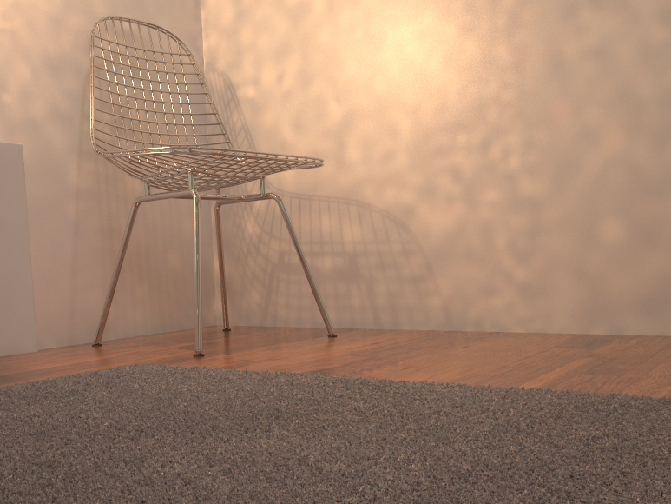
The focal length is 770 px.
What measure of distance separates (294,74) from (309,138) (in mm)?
199

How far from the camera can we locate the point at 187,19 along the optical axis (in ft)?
8.21

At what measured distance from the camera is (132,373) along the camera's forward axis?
131 cm

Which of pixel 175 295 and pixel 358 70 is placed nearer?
pixel 358 70

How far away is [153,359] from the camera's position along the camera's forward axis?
66.2 inches

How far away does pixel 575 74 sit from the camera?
75.9 inches

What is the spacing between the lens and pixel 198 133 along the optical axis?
2.52 meters

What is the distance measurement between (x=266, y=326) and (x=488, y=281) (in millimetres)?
759

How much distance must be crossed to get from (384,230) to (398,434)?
1435 mm

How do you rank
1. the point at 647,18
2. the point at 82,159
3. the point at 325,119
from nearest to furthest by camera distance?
the point at 647,18
the point at 82,159
the point at 325,119

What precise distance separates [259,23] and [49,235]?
932mm

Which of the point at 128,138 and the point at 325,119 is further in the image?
the point at 325,119

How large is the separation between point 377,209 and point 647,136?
2.39 feet

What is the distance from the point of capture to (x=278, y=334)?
7.12ft

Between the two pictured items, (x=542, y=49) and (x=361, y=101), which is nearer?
(x=542, y=49)

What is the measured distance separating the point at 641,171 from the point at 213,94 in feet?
4.41

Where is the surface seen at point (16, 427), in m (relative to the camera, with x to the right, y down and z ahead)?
(-0.38, 0.21, 0.89)

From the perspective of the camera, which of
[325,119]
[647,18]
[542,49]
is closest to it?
[647,18]

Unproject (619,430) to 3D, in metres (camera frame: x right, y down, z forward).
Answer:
(0.29, 0.18, 0.78)

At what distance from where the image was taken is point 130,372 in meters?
1.32

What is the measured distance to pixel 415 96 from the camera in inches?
84.8

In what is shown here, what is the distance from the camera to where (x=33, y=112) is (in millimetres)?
1993

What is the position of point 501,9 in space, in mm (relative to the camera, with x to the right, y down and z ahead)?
(416, -603, 2026)
